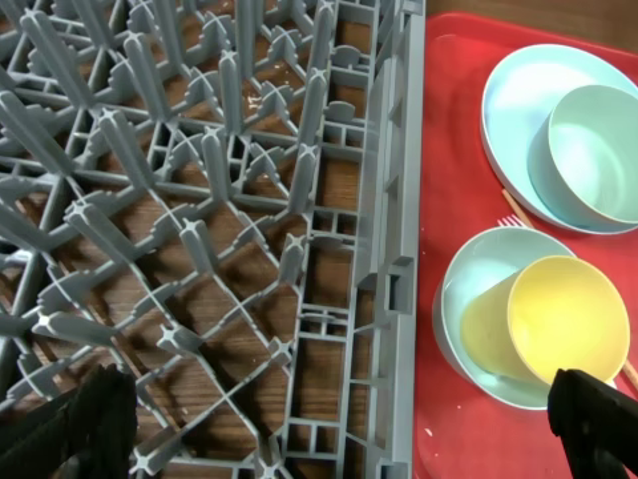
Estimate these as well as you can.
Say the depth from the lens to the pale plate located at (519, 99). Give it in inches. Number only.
14.9
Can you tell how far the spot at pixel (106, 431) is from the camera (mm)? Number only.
87
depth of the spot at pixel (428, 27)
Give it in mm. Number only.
383
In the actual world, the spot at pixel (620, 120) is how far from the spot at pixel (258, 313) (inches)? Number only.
13.7
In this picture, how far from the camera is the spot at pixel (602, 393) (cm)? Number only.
7.6
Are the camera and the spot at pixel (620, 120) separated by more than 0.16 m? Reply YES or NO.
YES
